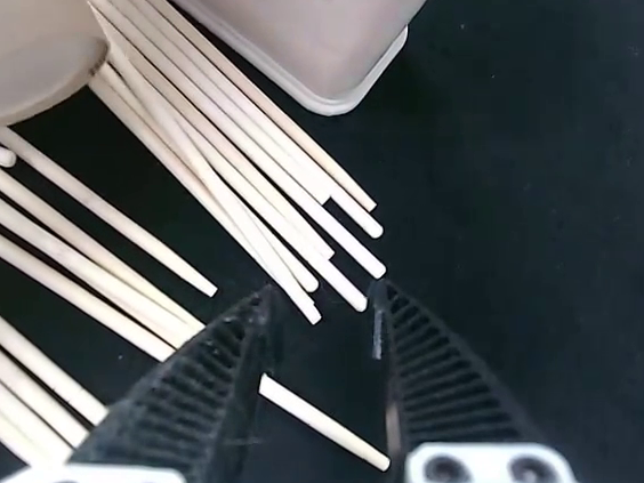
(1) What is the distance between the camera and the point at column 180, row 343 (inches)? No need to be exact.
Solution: About 7in from the camera.
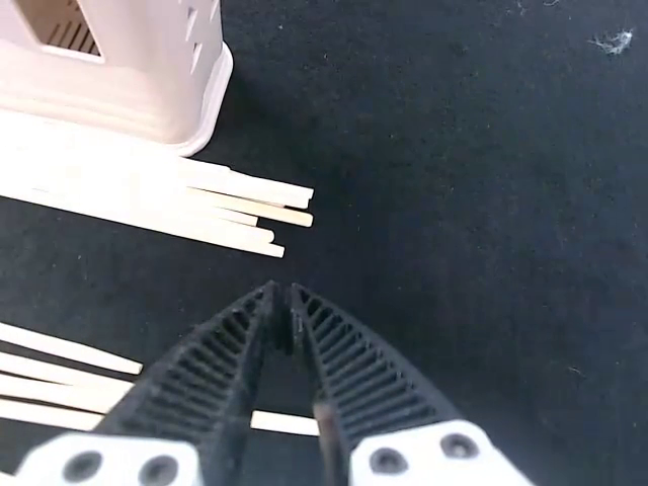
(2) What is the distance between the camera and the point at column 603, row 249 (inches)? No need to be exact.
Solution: About 8in from the camera.
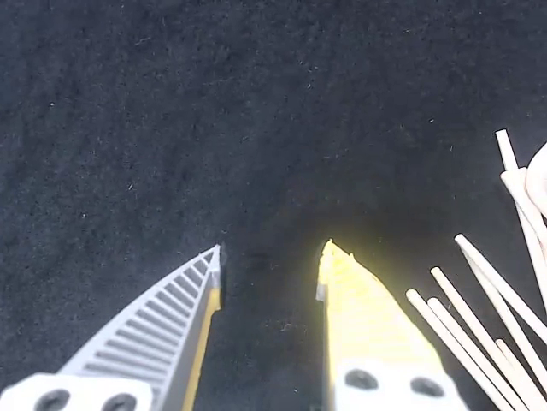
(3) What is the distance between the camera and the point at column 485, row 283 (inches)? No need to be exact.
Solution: About 8in from the camera.
